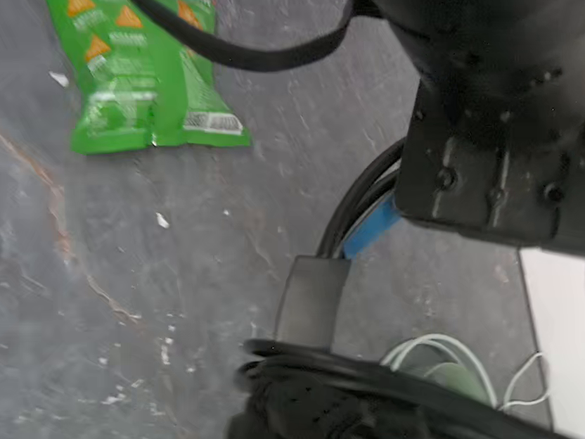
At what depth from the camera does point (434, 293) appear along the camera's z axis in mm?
566

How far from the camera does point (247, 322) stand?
437mm

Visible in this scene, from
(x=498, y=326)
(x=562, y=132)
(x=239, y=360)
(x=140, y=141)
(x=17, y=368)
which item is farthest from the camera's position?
(x=498, y=326)

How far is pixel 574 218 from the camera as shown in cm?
11.3

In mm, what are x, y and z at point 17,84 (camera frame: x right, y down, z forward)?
(-180, -87, 381)

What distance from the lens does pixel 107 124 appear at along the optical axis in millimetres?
370

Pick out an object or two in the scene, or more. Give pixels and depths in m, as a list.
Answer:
- green snack bag (136,58): 0.372 m

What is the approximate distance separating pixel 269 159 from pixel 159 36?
5.42 inches

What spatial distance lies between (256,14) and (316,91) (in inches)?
3.55

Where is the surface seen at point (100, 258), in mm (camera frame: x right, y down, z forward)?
(-132, 27, 389)

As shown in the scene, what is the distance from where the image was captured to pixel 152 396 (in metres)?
0.39

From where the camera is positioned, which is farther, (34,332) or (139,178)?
(139,178)

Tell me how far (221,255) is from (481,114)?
34.2 cm

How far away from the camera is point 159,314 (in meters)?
0.40

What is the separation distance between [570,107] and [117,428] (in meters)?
0.37

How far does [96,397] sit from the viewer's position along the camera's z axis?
372 mm

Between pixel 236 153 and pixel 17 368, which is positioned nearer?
pixel 17 368

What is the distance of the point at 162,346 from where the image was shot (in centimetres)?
39.8
